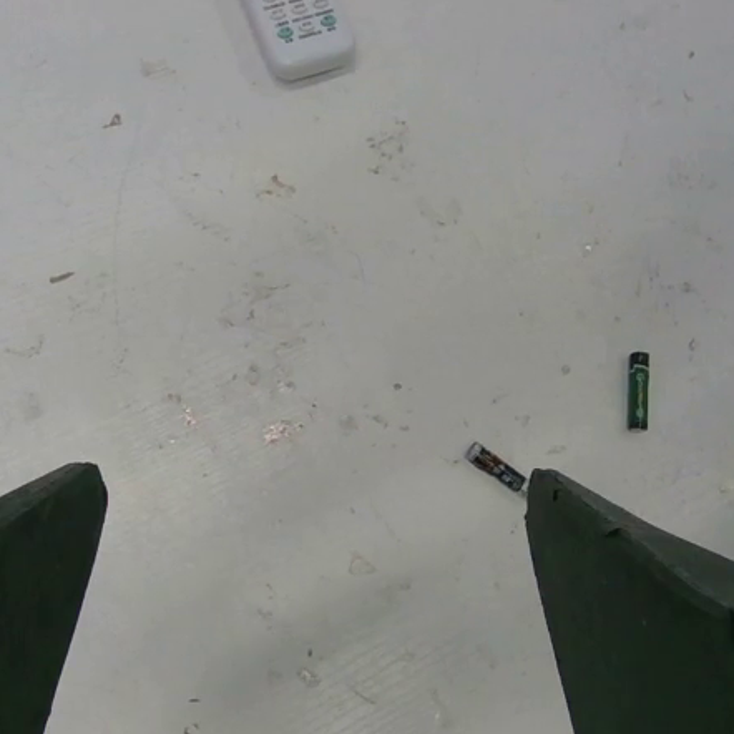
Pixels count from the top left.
Input: So, the dark battery at (485, 462) or the green-black battery at (638, 381), which would you say is closer to the gripper's fingertips?
Output: the dark battery
Input: With respect to the picture, does the remote control head down or up to reach the dark battery at (485, 462)?
Output: down
Input: From the camera's view, to reach the remote control, which way must the green-black battery at (638, 381) travel horizontally?
Output: left
